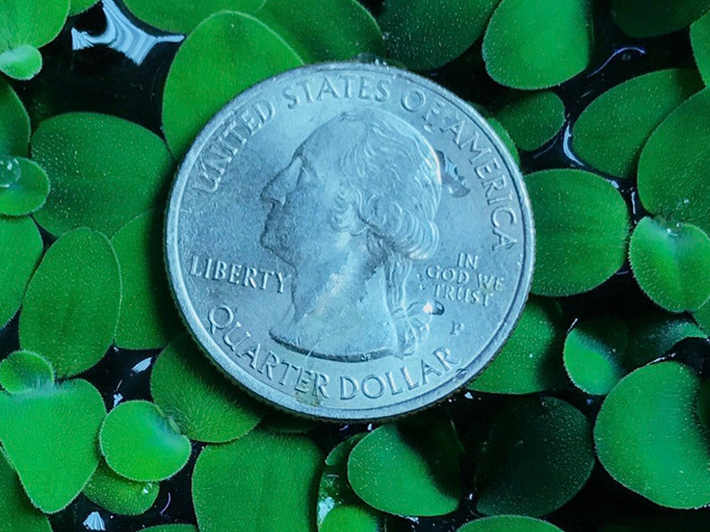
- How wide is the silver quarter coin from the gripper's point of view?
- Just about 2.4 cm.
- Quick one: depth of the silver quarter coin?
- Its depth is about 9.8 cm.
